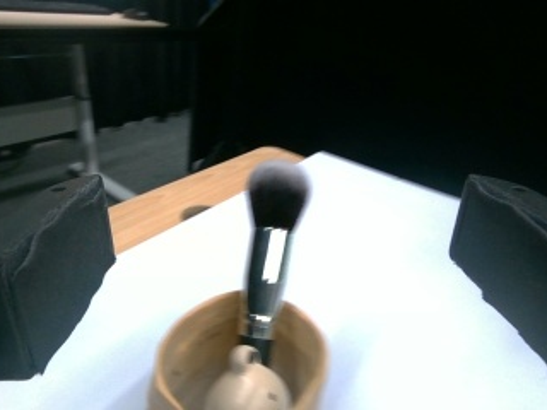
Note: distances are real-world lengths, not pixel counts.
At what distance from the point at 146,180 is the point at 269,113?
33.79 inches

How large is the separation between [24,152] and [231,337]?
2.157m

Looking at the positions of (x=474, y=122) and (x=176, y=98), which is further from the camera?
(x=176, y=98)

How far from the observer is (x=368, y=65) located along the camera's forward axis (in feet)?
2.936

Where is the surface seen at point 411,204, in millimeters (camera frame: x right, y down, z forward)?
(175, -1, 482)

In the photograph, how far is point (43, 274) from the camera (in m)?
0.068

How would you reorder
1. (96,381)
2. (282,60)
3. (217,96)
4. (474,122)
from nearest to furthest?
1. (96,381)
2. (474,122)
3. (282,60)
4. (217,96)

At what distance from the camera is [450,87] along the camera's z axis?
77.0 cm

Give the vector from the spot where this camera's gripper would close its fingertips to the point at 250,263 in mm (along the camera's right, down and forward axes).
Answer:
(-16, 25, 60)

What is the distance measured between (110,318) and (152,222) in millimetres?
153

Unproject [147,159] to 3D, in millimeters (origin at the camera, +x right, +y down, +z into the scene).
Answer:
(-688, -247, 1996)

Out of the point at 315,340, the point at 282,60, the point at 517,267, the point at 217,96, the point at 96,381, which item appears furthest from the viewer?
the point at 217,96

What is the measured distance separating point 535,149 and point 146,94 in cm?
221.6

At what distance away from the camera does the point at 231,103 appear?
1.313 meters

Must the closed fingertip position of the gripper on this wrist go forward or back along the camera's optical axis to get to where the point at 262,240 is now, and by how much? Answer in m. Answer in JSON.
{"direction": "forward", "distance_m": 0.061}

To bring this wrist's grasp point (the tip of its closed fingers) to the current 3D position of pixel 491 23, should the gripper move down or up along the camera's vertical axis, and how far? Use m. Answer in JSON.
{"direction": "up", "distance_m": 0.337}

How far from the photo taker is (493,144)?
0.738 m

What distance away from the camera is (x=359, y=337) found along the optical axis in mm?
275

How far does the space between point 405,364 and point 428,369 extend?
1.5cm

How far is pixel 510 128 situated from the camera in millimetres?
714

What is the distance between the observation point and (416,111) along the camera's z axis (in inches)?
32.72

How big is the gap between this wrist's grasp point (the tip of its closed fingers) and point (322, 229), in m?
0.291

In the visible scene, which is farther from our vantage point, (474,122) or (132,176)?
(132,176)

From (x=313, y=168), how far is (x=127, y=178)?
1455 millimetres

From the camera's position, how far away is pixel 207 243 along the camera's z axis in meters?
0.346

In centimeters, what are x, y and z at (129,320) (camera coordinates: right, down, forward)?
(-10.2, 8.1, 25.6)

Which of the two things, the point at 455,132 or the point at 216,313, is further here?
the point at 455,132
